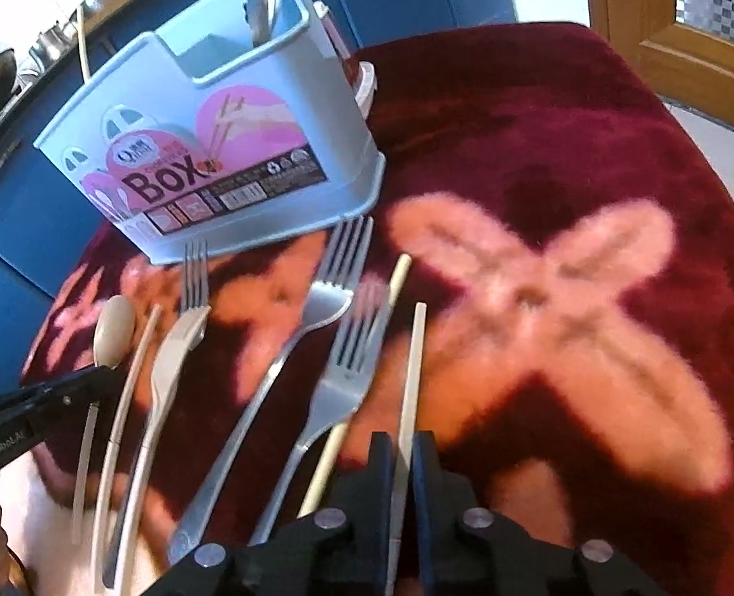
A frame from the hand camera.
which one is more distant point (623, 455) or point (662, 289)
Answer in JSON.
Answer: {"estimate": "point (662, 289)"}
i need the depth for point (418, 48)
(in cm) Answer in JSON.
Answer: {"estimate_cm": 33.3}
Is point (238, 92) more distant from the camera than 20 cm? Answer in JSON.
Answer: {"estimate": false}
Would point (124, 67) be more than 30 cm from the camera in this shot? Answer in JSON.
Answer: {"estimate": false}
